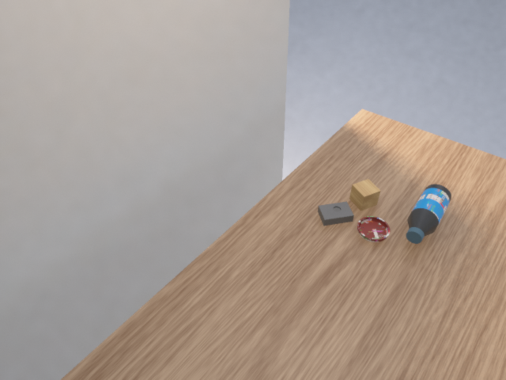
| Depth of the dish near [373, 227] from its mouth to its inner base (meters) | 0.009 m |
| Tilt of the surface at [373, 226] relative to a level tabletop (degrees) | 0° |
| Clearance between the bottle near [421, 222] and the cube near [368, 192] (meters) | 0.072 m |
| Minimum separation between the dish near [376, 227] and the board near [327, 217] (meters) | 0.013 m |
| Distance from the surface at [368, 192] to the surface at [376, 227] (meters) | 0.074 m |
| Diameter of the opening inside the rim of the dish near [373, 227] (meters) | 0.058 m |
